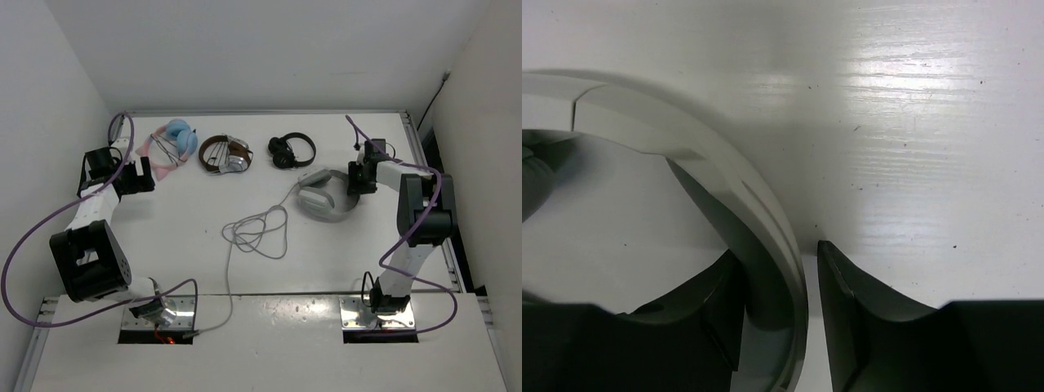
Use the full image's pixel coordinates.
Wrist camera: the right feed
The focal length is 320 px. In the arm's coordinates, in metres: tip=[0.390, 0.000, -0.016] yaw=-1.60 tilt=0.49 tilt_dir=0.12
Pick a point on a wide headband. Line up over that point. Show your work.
Wide headband: pixel (727, 175)
Spot straight below the gripper: (782, 246)
Error right in the picture ~ -0.014 m
Error up in the picture ~ 0.045 m
Picture right, in the arm's axes = (cos(yaw), sin(yaw)) = (cos(-1.60), sin(-1.60)) = (-0.029, -1.000)
Picture up, in the arm's axes = (-sin(yaw), cos(yaw)) = (1.000, -0.029)
Move = error right * picture right + error up * picture up = -0.014 * (-0.029, -1.000) + 0.045 * (1.000, -0.029) = (0.045, 0.013) m
Target = tip + move = (0.390, 0.000) + (0.045, 0.013) = (0.435, 0.013) m
Distance to move = sqrt(0.045**2 + 0.013**2) = 0.047 m
Lined up already (within 0.02 m)? 0.047 >= 0.02, so no
